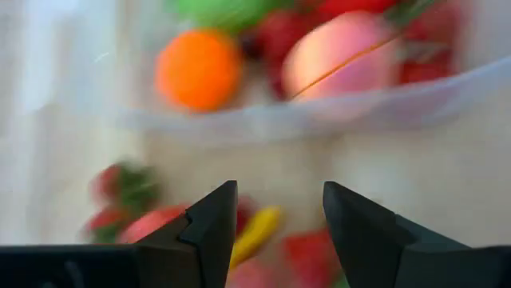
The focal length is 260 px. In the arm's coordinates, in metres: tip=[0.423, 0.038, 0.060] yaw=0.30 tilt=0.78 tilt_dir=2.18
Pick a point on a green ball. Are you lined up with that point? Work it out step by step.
Green ball: pixel (227, 15)
Going straight down, the gripper lands at: (298, 208)
Offset right in the image ≈ -0.030 m
Offset up in the image ≈ 0.112 m
Image right, in the arm's axes = (cos(yaw), sin(yaw)) = (cos(0.30), sin(0.30)) = (0.955, 0.296)
Image up, in the arm's axes = (-sin(yaw), cos(yaw)) = (-0.296, 0.955)
Move = offset right × image right + offset up × image up = -0.030 × (0.955, 0.296) + 0.112 × (-0.296, 0.955) = (-0.062, 0.098) m
New position = tip + move = (0.423, 0.038) + (-0.062, 0.098) = (0.361, 0.136) m
Length of the move = √((-0.062)² + 0.098²) = 0.116 m
Lined up (within 0.02 m)? 0.116 ≥ 0.02, so no
